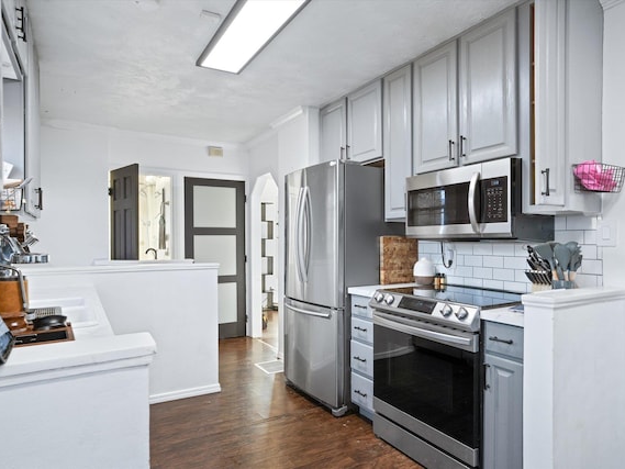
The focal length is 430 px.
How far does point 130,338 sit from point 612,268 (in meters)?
2.20

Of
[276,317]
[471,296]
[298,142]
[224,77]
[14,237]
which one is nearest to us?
[14,237]

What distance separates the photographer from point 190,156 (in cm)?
543

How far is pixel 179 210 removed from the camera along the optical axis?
5.36 metres

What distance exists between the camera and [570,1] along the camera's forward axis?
6.95 ft

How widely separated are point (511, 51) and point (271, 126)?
9.38ft

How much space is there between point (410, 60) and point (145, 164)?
345cm

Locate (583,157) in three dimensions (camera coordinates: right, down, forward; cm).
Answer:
(136, -38, 215)

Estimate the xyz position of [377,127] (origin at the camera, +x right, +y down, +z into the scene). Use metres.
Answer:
(0.50, -0.82, 3.32)

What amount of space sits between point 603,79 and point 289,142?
2.80 meters

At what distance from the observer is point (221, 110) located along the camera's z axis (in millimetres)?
4200

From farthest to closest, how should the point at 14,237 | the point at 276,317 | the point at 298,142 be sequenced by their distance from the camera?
1. the point at 276,317
2. the point at 298,142
3. the point at 14,237

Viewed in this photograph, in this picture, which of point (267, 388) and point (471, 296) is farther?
point (267, 388)

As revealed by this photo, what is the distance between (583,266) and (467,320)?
740 mm

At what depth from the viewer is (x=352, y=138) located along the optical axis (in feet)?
11.9

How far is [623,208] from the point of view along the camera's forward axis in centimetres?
210

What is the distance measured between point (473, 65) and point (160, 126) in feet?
11.5

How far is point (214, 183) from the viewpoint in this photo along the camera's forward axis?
558 centimetres

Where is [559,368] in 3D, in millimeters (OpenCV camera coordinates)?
(1012, 548, 1758)

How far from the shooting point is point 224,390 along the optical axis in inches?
143

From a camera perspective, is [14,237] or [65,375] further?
[14,237]

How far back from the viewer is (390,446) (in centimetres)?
263
